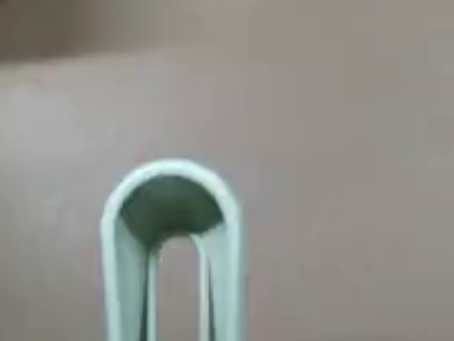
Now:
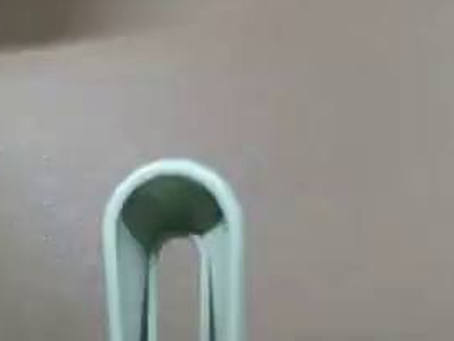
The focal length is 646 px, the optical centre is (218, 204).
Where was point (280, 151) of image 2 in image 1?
[286, 170]
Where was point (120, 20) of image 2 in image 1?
[125, 34]
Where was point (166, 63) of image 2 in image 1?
[171, 79]
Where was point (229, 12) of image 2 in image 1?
[236, 27]
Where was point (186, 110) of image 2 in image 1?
[191, 126]
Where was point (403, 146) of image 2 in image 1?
[411, 167]
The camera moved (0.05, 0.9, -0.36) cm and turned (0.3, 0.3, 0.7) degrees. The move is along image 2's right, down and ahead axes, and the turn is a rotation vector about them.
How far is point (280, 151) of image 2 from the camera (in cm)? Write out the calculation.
Match in image 1: (286, 170)
Lens distortion: small
Corrected for the turn = (286, 170) rotated by (-0.3, -0.3, -0.7) degrees = (282, 173)
Parallax in y = 173 − 151 = 22 px
Pixels from centre = 173 − 204 = -31 px
Depth = (focal length × move down − pixels from centre × move ahead) ÷ parallax = (646 × 0.9 − (-31) × (-0.36)) ÷ 22 = (581.4 − 11.16) ÷ 22 = 570.24 ÷ 22 = 25.9 cm
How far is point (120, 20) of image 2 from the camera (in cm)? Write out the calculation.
Match in image 1: (125, 34)
Lens distortion: small
Corrected for the turn = (125, 34) rotated by (-0.3, -0.3, -0.7) degrees = (120, 39)
Parallax in y = 39 − 20 = 19 px
Pixels from centre = 39 − 204 = -165 px
Depth = (focal length × move down − pixels from centre × move ahead) ÷ parallax = (646 × 0.9 − (-165) × (-0.36)) ÷ 19 = (581.4 − 59.4) ÷ 19 = 522 ÷ 19 = 27.5 cm
